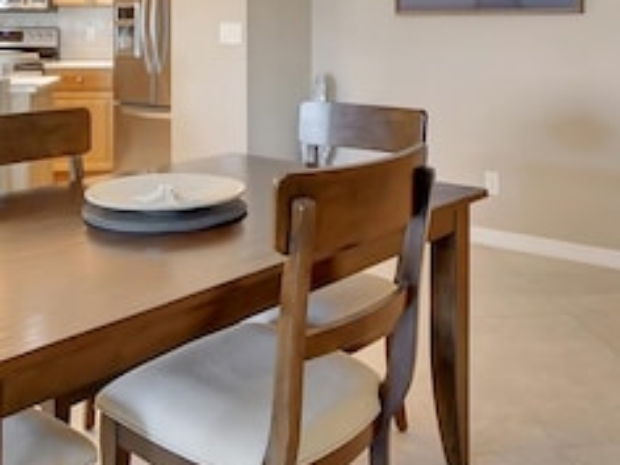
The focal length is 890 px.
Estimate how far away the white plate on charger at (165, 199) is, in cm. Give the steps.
Endpoints: (82, 204), (246, 203)
Physical size ≈ 34.7 cm
Size in the image = sqrt((246 - 82)^2 + (204 - 203)^2) = 164 px
Distance = focal length * physical size / size in the image = 890 * 34.7 / 164 = 188.3 cm
